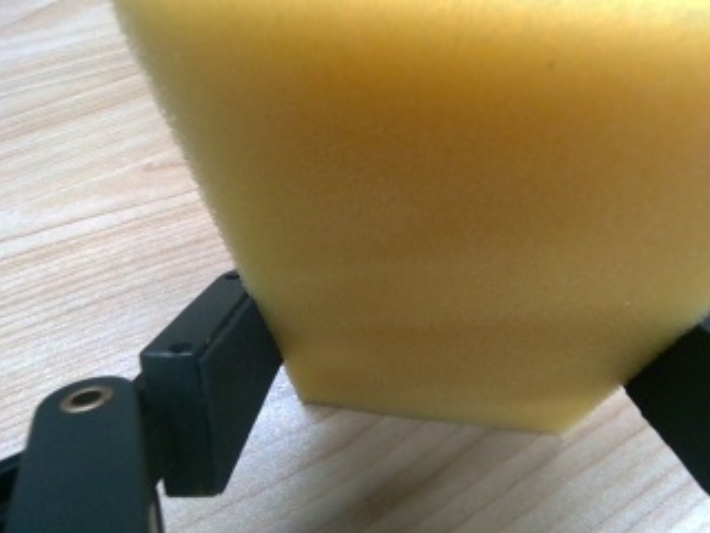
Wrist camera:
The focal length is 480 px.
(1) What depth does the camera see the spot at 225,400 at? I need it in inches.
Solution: roughly 2.9in
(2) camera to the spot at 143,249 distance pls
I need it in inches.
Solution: roughly 6.2in
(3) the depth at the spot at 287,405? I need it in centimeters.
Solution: roughly 12.9cm
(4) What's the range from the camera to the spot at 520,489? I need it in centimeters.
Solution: roughly 11.4cm
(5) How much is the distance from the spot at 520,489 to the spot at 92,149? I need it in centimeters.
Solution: roughly 17.9cm
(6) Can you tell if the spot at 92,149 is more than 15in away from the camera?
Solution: no
